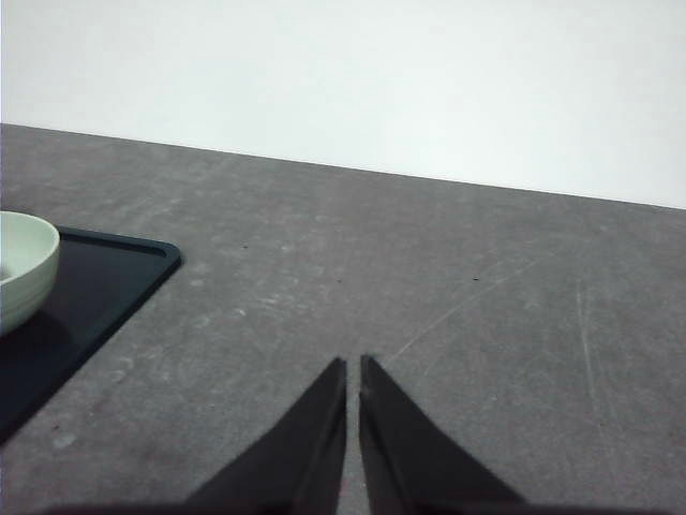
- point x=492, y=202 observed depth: 656 mm
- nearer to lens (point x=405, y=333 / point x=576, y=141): point x=405, y=333
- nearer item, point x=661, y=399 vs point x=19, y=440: point x=19, y=440
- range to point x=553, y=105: 655 mm
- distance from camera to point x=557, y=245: 549 mm
